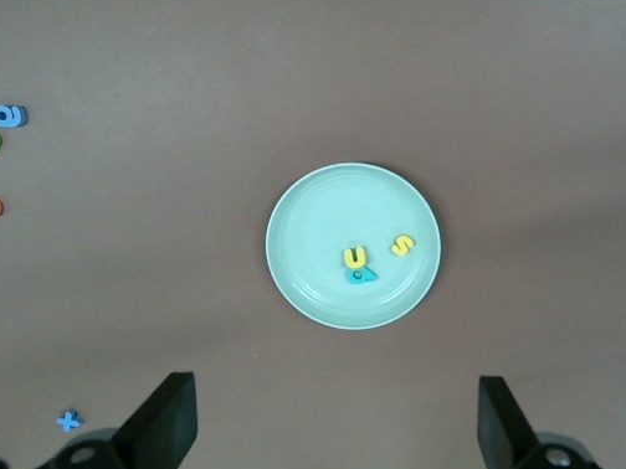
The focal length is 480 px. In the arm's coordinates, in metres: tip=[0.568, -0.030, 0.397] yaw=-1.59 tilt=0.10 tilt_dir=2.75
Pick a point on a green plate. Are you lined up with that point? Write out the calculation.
Green plate: pixel (304, 228)
Where the gripper would land: (372, 192)
Error right in the image ≈ -0.078 m
Error up in the image ≈ -0.043 m
Image right, in the arm's axes = (cos(yaw), sin(yaw)) = (cos(-1.59), sin(-1.59)) = (-0.019, -1.000)
Image up, in the arm's axes = (-sin(yaw), cos(yaw)) = (1.000, -0.019)
Move = error right × image right + error up × image up = -0.078 × (-0.019, -1.000) + (-0.043) × (1.000, -0.019) = (-0.042, 0.079) m
New position = tip + move = (0.568, -0.030) + (-0.042, 0.079) = (0.526, 0.049) m
Distance to move = √((-0.042)² + 0.079²) = 0.089 m
Lined up (within 0.02 m)? 0.089 ≥ 0.02, so no
